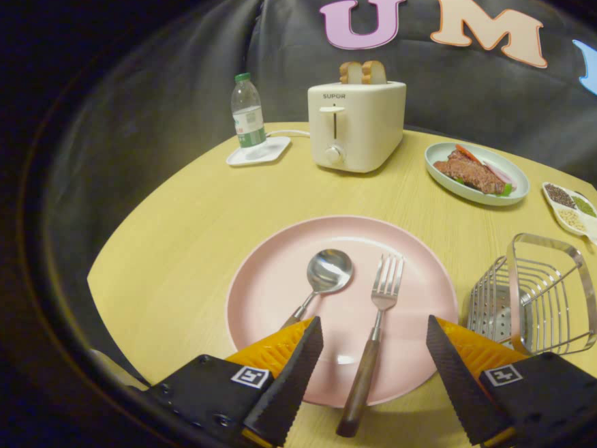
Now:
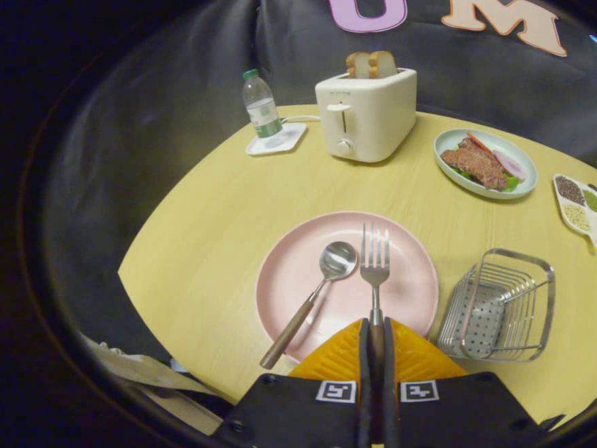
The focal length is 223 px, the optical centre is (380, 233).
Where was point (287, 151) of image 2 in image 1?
[270, 162]
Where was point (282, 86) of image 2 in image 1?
[268, 101]
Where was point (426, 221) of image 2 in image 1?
[424, 228]
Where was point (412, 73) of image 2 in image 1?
[402, 85]
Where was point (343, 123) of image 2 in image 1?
[334, 128]
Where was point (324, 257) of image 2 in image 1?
[312, 265]
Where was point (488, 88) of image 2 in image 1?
[471, 106]
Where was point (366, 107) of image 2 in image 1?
[360, 111]
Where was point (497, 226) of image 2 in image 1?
[498, 231]
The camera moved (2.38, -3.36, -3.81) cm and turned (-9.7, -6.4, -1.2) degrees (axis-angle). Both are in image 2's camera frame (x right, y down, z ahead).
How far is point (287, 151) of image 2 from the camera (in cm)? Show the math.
In image 1: (270, 162)
Lens distortion: too large to triangulate
Estimated depth ≈ 42.3 cm
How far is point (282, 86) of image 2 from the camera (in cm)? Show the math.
In image 1: (268, 101)
Lens distortion: too large to triangulate
Estimated depth ≈ 61.3 cm
